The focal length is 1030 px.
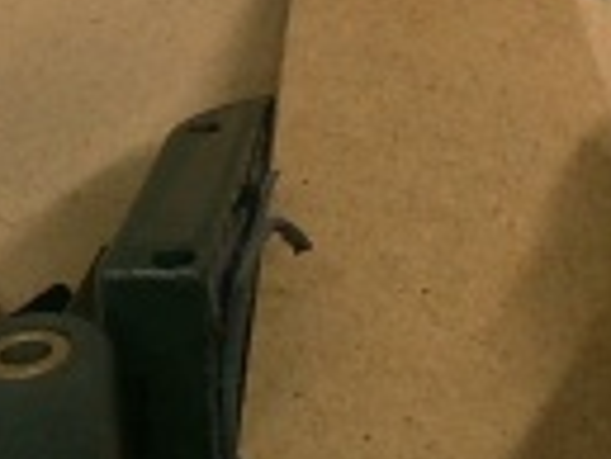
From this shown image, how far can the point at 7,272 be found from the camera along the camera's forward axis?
101 millimetres

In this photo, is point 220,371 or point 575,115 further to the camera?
point 575,115

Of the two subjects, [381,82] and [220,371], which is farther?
[381,82]

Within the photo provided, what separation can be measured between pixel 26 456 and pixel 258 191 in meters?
0.031

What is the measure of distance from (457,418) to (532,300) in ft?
0.043

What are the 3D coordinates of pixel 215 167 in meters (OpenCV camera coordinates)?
(-0.007, -0.005, 0.083)

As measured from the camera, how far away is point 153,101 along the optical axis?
10.5 centimetres

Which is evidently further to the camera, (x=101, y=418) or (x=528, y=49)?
(x=528, y=49)

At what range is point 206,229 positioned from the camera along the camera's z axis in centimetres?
7.3

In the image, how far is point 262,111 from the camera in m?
0.094

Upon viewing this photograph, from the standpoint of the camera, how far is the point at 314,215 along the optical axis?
8.7 cm

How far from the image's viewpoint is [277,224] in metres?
0.085

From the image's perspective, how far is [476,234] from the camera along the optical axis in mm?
89

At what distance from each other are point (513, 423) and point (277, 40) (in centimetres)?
4.8

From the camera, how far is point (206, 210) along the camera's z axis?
2.99 inches

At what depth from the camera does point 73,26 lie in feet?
0.342

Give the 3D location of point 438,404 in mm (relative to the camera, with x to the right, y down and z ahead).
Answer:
(10, 13, 80)

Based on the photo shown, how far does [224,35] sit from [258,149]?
24 millimetres

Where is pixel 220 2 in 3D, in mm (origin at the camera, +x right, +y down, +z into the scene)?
(-9, -24, 107)
